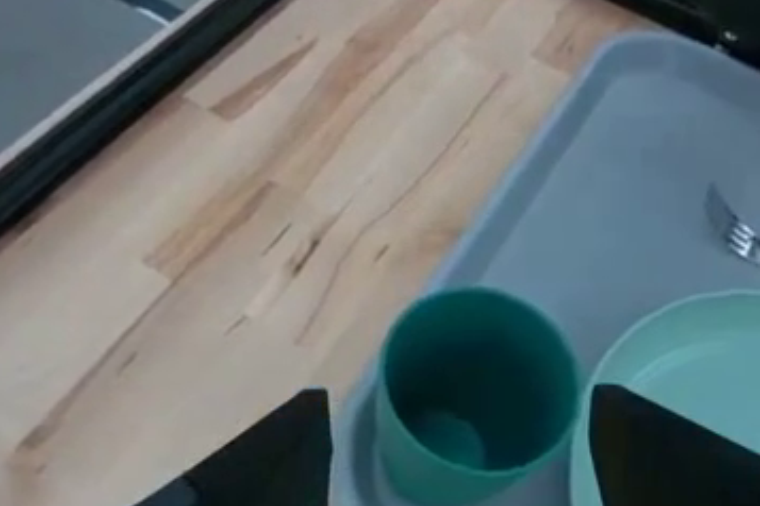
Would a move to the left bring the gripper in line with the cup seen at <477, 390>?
no
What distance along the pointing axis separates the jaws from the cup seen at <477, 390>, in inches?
roughly 8.0 in
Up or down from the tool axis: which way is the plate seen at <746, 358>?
down
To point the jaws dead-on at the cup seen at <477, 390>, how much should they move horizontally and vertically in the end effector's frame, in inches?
right 1.1 in; down 4.0 in
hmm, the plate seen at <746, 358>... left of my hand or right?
right
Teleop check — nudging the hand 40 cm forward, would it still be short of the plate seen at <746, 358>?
no
